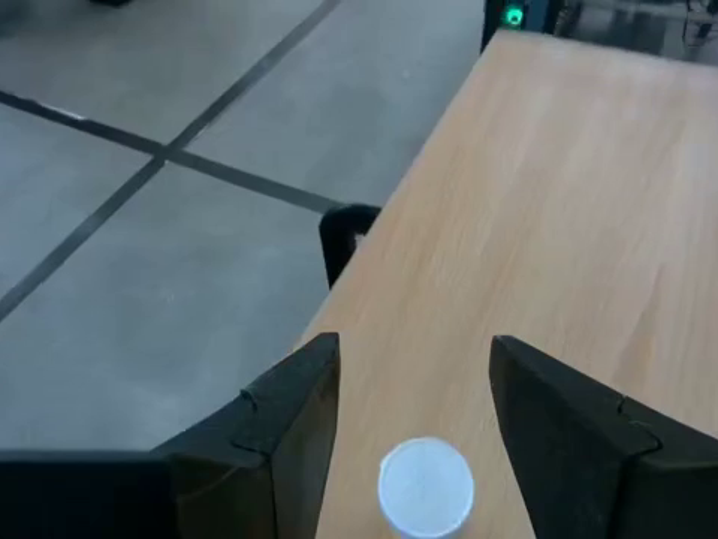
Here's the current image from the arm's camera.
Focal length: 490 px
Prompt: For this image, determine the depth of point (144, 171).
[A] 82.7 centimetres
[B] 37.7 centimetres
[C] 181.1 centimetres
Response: [C] 181.1 centimetres

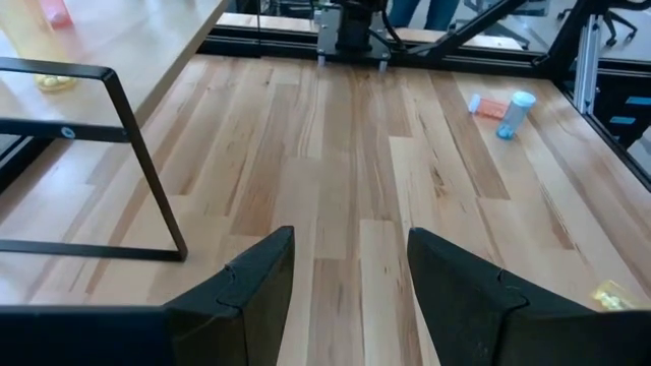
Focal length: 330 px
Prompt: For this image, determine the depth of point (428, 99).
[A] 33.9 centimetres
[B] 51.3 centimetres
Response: [B] 51.3 centimetres

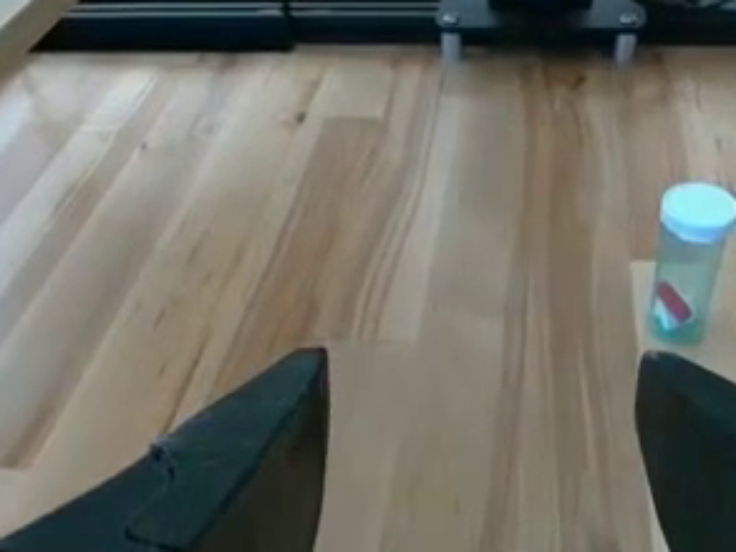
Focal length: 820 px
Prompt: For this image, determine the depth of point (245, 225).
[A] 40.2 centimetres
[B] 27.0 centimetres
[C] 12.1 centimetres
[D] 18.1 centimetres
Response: [A] 40.2 centimetres

